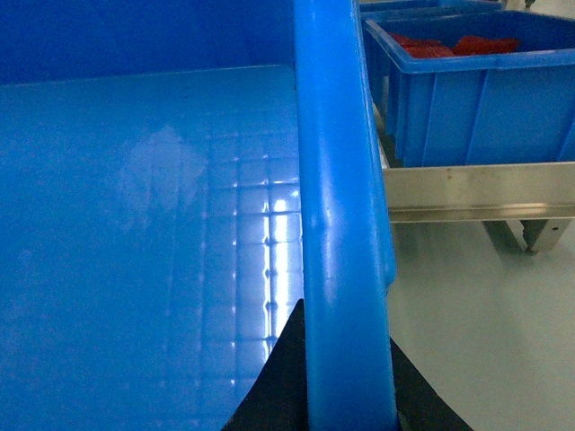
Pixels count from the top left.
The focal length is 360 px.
How far off is pixel <120, 142> from whoever took this picture? [centimeters] Answer in JSON.
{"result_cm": 27.6}
Distance between pixel <110, 359> and pixel <354, 107> please
[centimeters] Answer in JSON.
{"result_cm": 21.7}
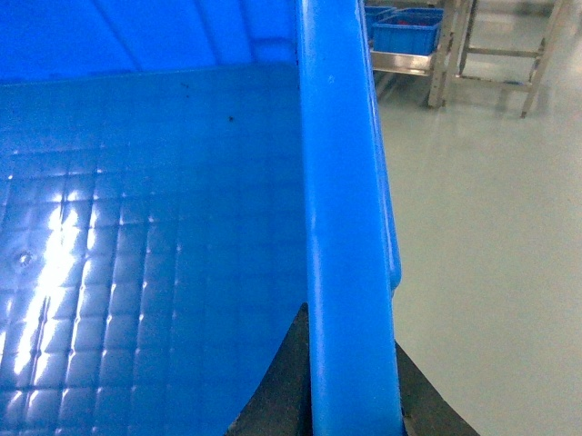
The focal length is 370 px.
How far off is pixel <324, 117> from whoever took this picture? [centimeters] Answer in JSON.
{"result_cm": 8.1}
Distance between pixel <324, 117> and pixel <236, 282> please
[centimeters] Answer in JSON.
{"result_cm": 17.0}
